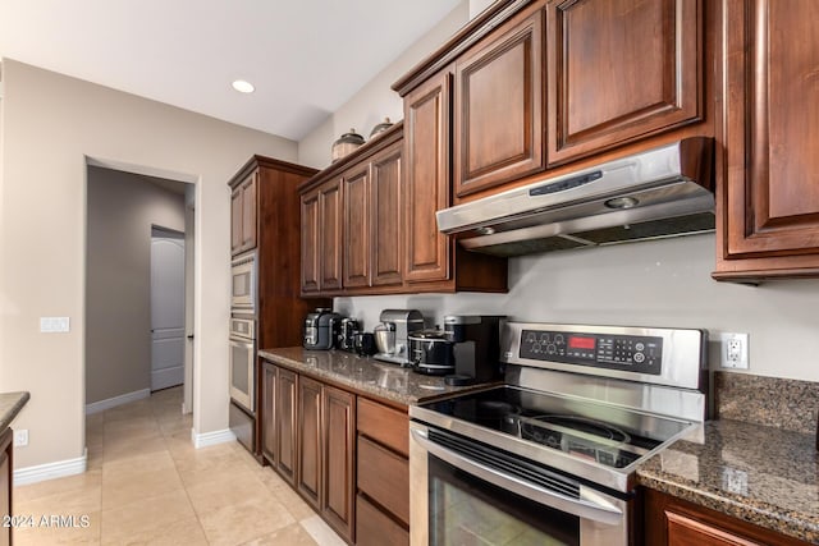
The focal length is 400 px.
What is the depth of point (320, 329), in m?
3.041
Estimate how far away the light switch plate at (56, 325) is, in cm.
295.2
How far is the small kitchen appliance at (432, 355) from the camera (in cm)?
193.8
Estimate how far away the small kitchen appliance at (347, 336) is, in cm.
297.5
